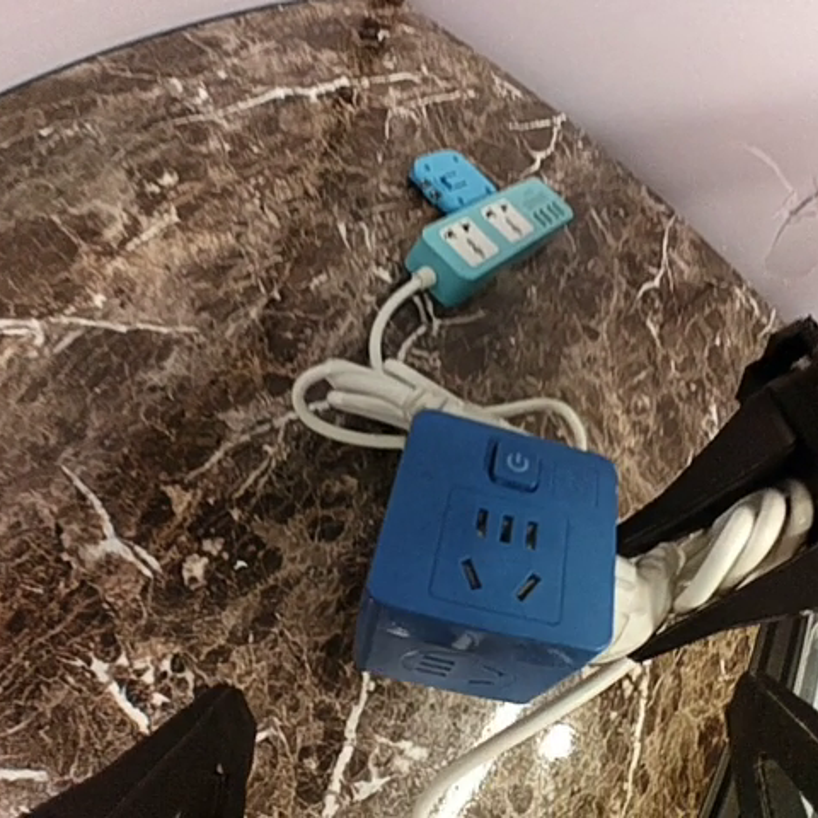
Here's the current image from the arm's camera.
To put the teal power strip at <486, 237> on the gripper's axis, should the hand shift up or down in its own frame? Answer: up
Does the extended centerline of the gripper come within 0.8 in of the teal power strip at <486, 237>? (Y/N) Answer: N
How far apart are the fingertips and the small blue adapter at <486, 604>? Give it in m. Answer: 0.034 m
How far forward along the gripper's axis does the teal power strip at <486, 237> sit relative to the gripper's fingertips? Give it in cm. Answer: 34.5 cm
